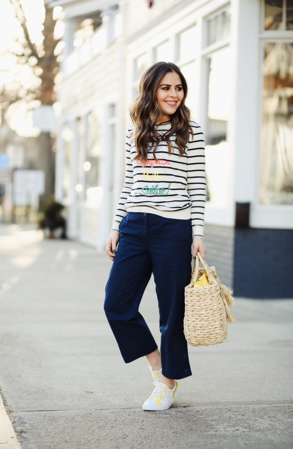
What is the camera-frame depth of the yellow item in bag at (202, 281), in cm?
331.1
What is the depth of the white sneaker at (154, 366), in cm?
353.3
